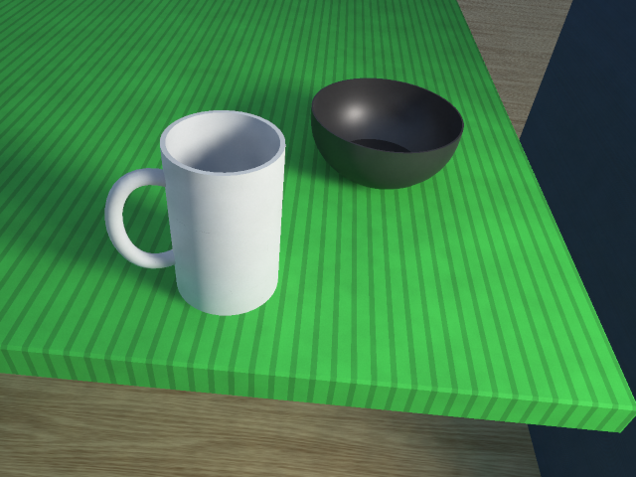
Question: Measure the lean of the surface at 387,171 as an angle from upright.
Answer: 11°

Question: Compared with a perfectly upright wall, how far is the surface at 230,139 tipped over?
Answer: 0°

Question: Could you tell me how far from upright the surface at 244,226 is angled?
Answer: 0°

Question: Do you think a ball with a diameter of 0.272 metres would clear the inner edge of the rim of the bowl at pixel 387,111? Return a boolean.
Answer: false

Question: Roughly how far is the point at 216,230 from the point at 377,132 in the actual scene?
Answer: 0.279 metres

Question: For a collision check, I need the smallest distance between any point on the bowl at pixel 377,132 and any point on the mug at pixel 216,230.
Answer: 0.097 metres

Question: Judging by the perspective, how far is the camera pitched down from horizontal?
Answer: 41°

